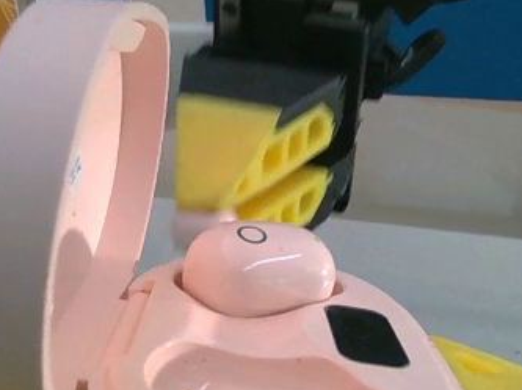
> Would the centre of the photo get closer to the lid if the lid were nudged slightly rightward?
yes
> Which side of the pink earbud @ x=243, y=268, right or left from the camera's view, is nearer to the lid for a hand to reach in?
left
